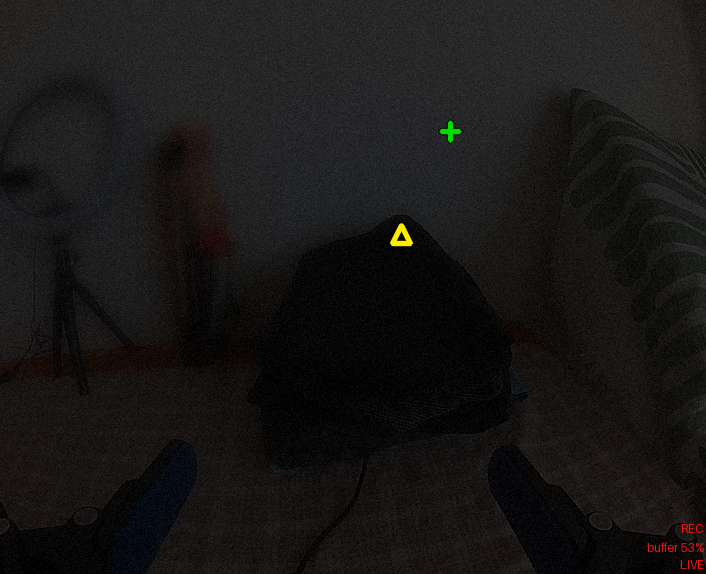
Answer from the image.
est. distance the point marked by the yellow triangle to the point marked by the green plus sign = 196 millimeters
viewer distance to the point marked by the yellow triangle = 406 millimeters
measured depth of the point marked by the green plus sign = 465 millimeters
